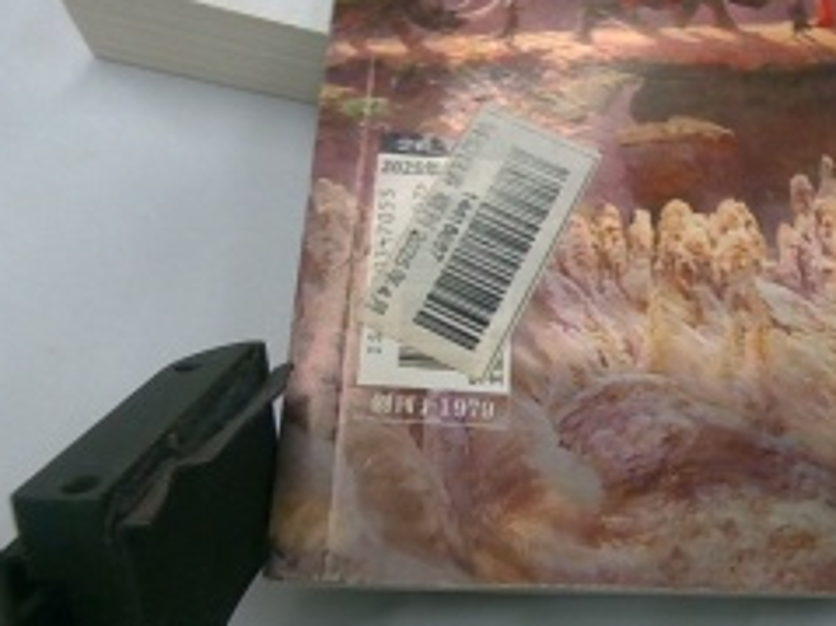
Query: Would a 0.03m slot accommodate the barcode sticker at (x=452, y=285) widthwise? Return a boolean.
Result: true
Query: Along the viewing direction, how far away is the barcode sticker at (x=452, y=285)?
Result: 0.100m
